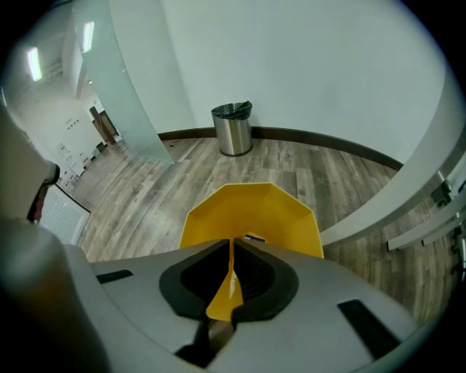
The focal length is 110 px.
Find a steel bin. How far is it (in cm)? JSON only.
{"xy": [234, 128], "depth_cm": 59.5}
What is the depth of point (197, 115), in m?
0.839
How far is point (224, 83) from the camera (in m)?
0.593
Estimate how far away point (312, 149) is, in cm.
69.3
